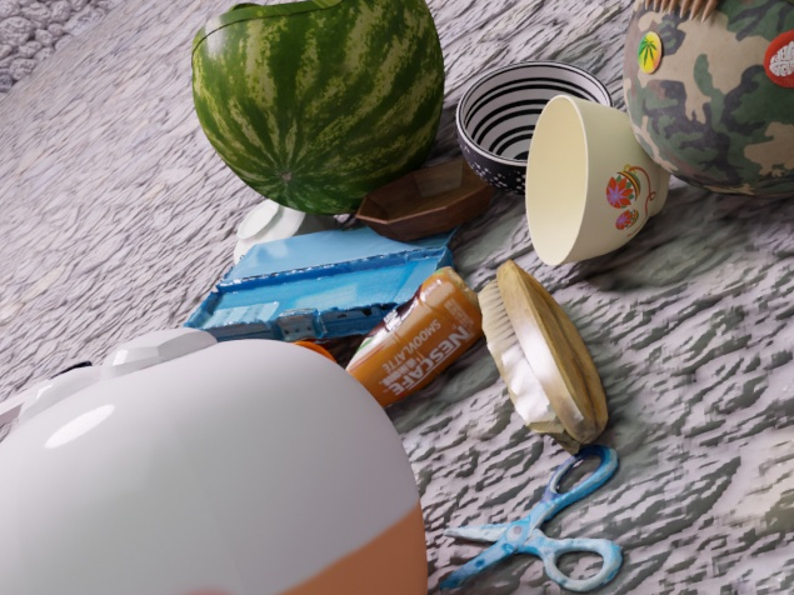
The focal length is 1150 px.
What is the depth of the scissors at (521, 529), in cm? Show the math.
Opposite edges: (444, 578), (614, 577)
Actual size across the line of sight ≈ 10.2 cm
Apparent size = √((614 − 444)² + (578 − 577)²) = 170 px
Distance = focal length × actual size ÷ apparent size = 1150 × 10.2 ÷ 170 = 69.0 cm
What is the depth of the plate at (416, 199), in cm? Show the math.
Opposite edges: (373, 229), (480, 177)
Actual size across the line of sight ≈ 10.3 cm
Apparent size = √((480 − 373)² + (229 − 177)²) = 119 px
Distance = focal length × actual size ÷ apparent size = 1150 × 10.3 ÷ 119 = 99.5 cm
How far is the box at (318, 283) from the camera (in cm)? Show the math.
Opposite edges: (211, 290), (452, 265)
Actual size across the line of sight ≈ 21.1 cm
Apparent size = √((452 − 211)² + (290 − 265)²) = 242 px
Distance = focal length × actual size ÷ apparent size = 1150 × 21.1 ÷ 242 = 100.3 cm
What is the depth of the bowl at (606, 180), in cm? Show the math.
Opposite edges: (566, 95), (566, 264)
Actual size across the line of sight ≈ 11.9 cm
Apparent size = 264 − 95 = 169 px
Distance = focal length × actual size ÷ apparent size = 1150 × 11.9 ÷ 169 = 81.0 cm
